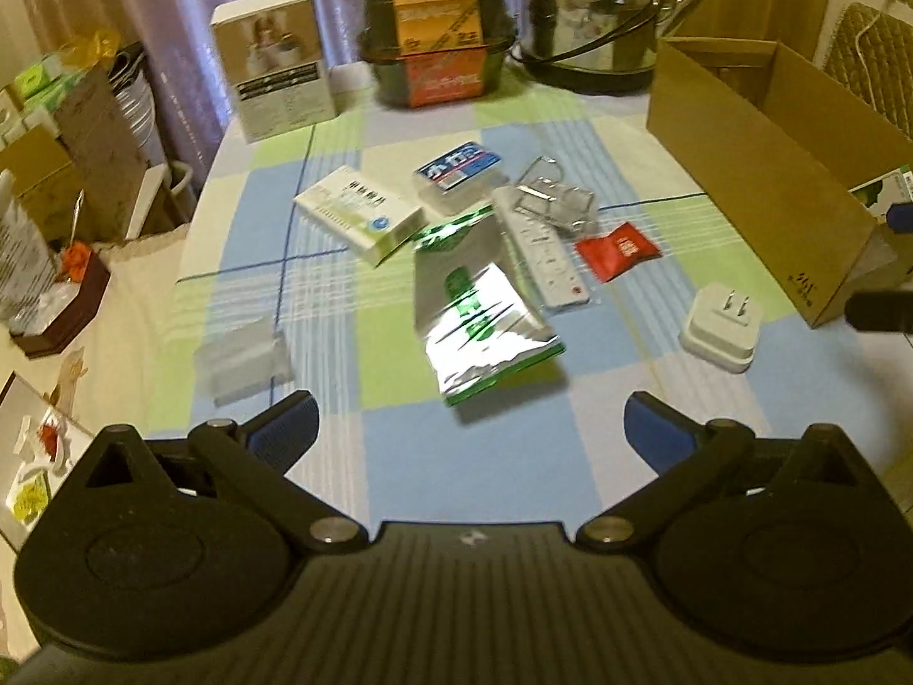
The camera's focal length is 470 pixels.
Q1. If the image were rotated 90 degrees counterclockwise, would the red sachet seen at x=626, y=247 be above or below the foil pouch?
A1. Above

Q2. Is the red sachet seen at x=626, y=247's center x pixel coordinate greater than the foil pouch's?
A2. Yes

